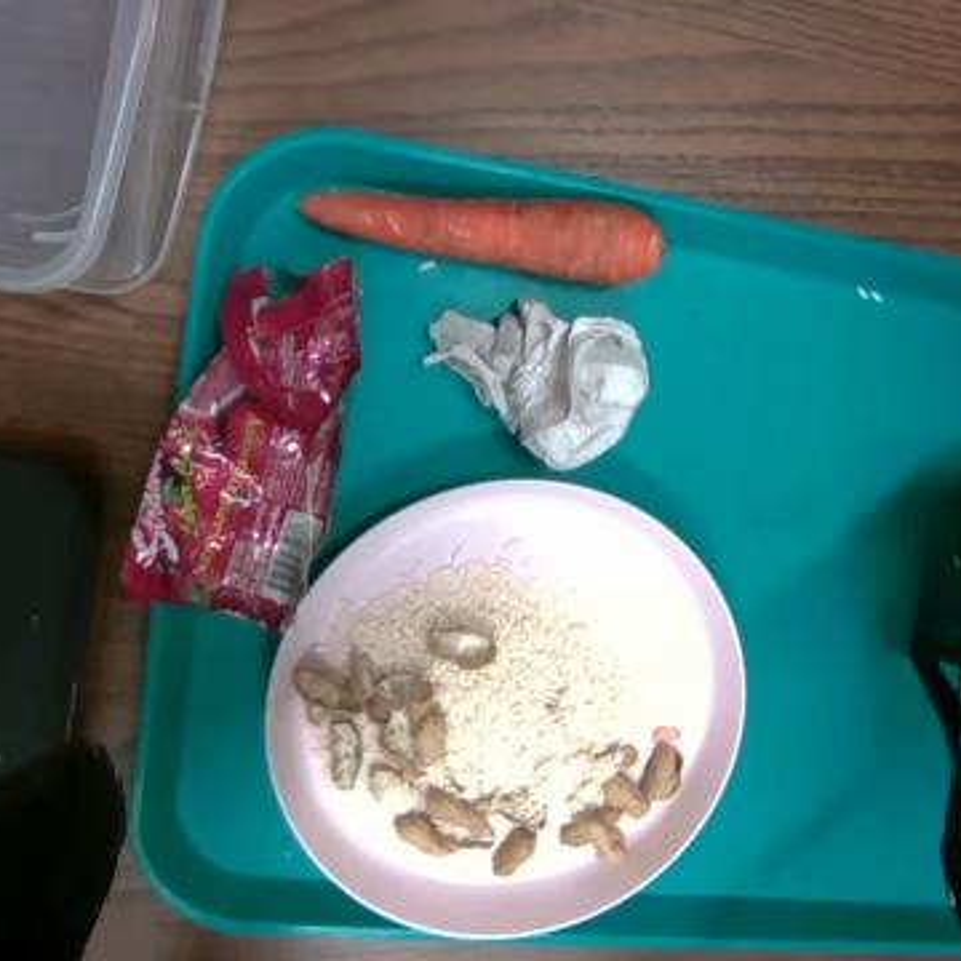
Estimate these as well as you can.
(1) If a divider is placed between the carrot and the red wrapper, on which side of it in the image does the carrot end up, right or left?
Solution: right
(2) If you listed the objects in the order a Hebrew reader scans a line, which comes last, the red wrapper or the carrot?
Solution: the red wrapper
